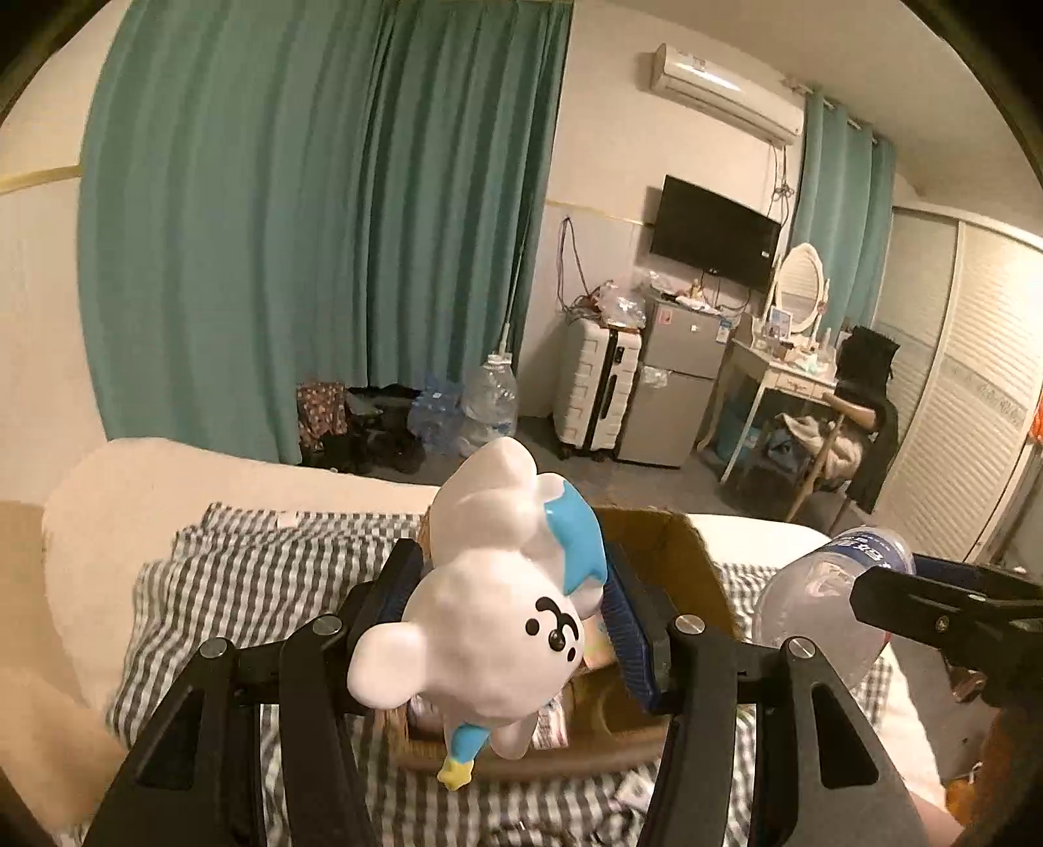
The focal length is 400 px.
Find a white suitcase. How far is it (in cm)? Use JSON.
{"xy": [599, 359], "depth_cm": 164.8}
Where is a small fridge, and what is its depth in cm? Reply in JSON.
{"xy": [682, 354], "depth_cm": 163.8}
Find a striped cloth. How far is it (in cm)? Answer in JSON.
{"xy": [244, 577], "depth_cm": 37.5}
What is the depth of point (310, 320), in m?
1.57
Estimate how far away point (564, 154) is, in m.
1.57
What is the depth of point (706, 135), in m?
1.41
